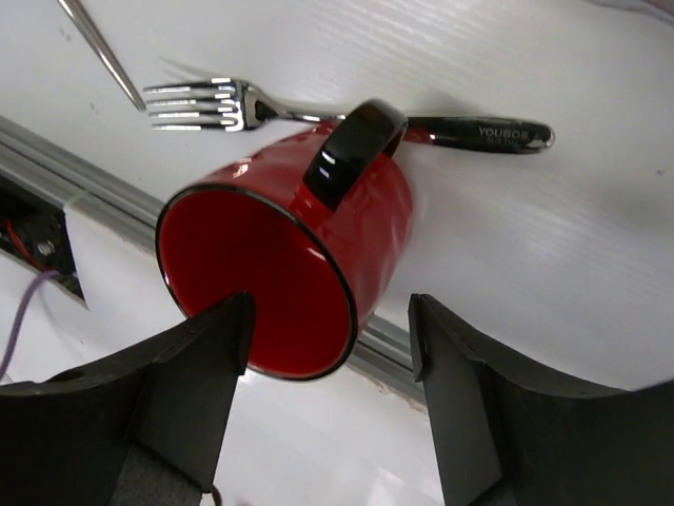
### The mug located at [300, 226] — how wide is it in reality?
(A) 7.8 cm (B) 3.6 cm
(A)

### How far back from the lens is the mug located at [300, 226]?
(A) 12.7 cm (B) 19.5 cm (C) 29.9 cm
(A)

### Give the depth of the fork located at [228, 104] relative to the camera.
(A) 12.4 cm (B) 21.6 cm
(B)

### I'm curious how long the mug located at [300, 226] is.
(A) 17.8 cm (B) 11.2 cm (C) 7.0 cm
(B)

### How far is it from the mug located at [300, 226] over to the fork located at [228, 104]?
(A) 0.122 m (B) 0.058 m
(A)

